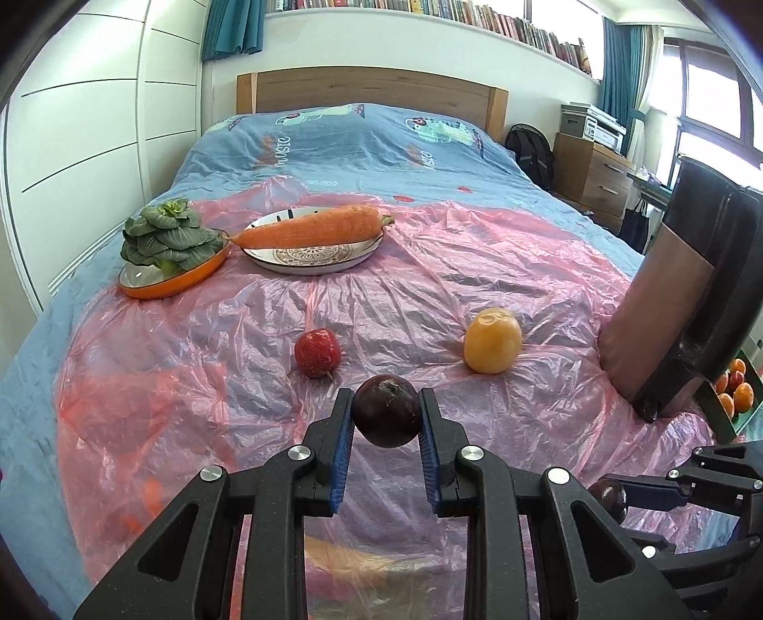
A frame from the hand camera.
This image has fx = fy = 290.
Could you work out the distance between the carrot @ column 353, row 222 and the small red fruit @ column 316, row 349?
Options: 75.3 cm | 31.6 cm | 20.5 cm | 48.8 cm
20.5 cm

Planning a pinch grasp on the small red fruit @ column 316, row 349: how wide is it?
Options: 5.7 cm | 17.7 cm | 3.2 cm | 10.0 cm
3.2 cm

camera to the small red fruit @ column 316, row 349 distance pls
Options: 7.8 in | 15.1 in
7.8 in

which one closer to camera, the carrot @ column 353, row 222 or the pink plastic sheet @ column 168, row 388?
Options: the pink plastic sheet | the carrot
the pink plastic sheet

